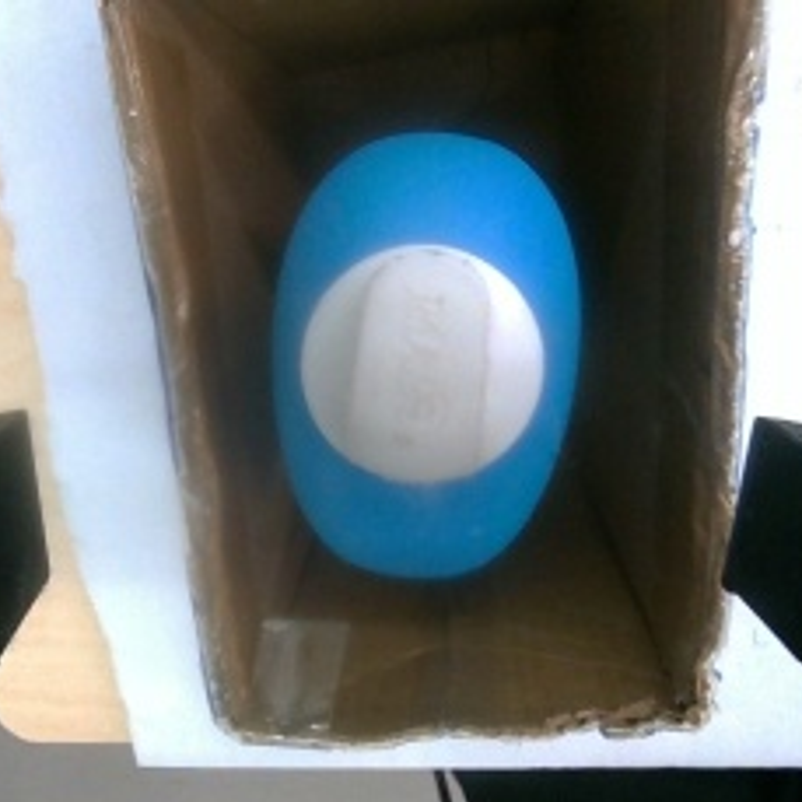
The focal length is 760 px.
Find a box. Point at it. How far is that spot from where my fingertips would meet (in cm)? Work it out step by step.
Where the fingertips would meet: pixel (376, 434), depth ≈ 11.2 cm
Box: pixel (562, 642), depth ≈ 17.1 cm
Ahead = object depth - fingertip depth = 17.1 - 11.2 = 5.9 cm
Right of the fingertips ≈ 4.7 cm
Down from the fingertips ≈ 4.8 cm
Total distance = sqrt(ahead^2 + right^2 + down^2) = sqrt(5.9^2 + 4.7^2 + 4.8^2) = 8.9 cm
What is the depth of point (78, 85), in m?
0.296
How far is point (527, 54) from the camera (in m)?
0.259
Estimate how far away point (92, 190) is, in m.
0.305
